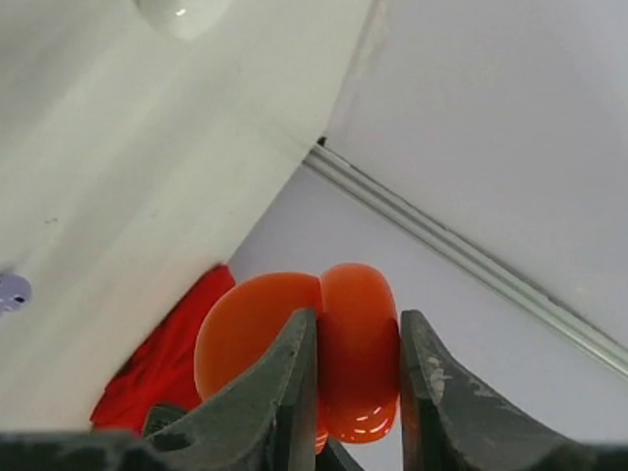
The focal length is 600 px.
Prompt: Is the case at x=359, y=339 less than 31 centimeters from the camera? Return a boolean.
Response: True

